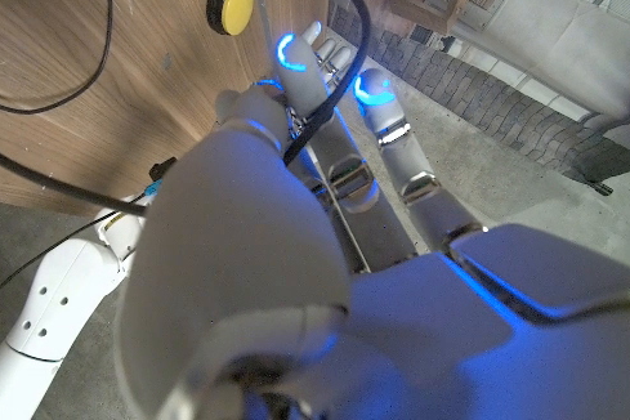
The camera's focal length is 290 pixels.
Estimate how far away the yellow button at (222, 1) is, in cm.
47.5
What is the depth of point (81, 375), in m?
0.836
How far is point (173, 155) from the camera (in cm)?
57.0
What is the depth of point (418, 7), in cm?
66.8
